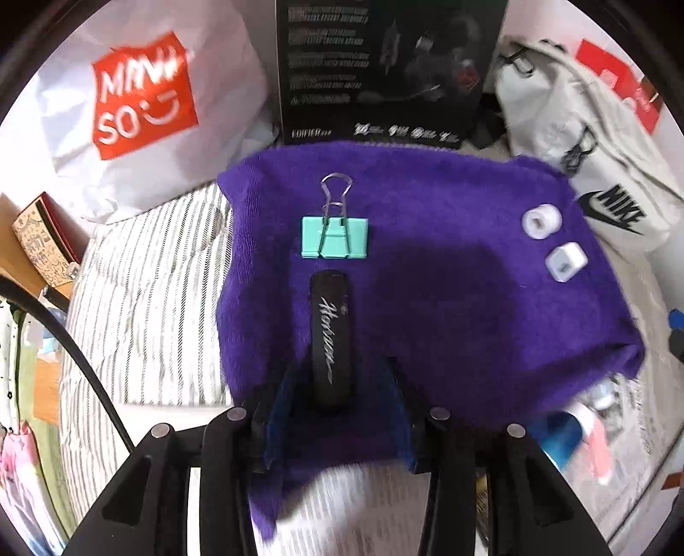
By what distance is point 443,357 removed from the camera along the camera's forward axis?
5.71 inches

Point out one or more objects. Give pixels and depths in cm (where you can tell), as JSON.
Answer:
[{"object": "teal binder clip", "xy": [334, 238], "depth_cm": 16.5}, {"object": "purple towel", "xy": [448, 308], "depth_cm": 16.0}, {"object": "white shopping bag", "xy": [141, 107]}]

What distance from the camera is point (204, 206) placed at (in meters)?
0.201

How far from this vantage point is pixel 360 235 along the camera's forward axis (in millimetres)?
166

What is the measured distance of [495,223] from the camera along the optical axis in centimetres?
19.8

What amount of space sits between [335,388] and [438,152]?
20.2 centimetres

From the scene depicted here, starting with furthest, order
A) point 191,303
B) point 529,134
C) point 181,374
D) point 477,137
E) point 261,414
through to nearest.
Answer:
point 477,137
point 529,134
point 191,303
point 181,374
point 261,414

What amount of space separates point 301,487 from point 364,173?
0.221 meters

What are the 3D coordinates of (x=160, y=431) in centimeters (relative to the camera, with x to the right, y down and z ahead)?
(-5.6, 4.2, 6.0)

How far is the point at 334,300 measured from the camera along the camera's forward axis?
0.147 meters

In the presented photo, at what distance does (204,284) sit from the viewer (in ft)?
0.549

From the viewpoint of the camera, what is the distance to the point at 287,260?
166 mm

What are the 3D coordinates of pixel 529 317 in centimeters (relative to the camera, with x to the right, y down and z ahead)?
(14.5, 1.6, 15.9)

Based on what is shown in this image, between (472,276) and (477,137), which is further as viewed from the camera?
(477,137)

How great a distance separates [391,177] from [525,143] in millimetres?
211

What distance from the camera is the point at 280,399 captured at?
0.089m

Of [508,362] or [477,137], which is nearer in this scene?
[508,362]

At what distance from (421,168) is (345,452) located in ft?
0.704
